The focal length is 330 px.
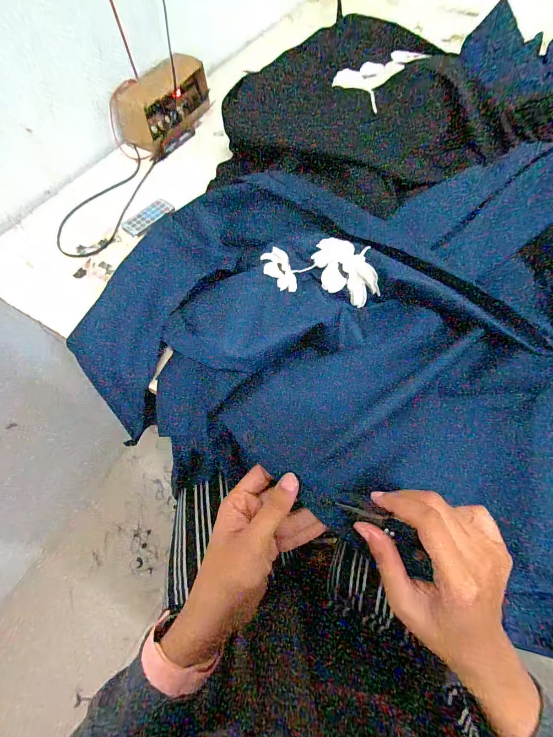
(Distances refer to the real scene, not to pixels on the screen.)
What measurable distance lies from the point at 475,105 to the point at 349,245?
0.279 metres

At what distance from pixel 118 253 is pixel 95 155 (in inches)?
10.48

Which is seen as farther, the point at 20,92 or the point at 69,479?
the point at 69,479

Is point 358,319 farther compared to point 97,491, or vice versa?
point 97,491

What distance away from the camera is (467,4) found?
30.75 inches

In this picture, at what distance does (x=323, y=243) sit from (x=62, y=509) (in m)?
1.115

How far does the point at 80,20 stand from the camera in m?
0.514

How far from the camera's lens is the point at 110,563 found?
118.2 centimetres

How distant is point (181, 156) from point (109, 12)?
21.8 centimetres

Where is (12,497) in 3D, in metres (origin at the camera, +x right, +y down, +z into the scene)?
(-0.693, 0.337, 0.877)

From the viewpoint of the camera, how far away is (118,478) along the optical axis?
42.20 inches

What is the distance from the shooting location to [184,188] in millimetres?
579

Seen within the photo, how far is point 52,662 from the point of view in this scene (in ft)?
3.483

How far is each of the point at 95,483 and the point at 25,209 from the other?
0.783 m

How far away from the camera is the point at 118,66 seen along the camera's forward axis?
0.581 metres

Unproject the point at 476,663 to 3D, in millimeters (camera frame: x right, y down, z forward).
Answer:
(138, 203, 230)

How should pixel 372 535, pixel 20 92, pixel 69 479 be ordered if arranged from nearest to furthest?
pixel 372 535 → pixel 20 92 → pixel 69 479

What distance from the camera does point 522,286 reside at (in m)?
0.408

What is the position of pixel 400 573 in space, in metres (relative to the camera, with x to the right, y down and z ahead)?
(0.090, 0.149, 0.243)

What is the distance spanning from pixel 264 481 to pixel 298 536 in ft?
0.171

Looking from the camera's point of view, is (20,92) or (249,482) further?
(20,92)

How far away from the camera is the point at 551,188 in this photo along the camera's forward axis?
40.0cm

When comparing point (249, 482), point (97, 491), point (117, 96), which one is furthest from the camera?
point (97, 491)
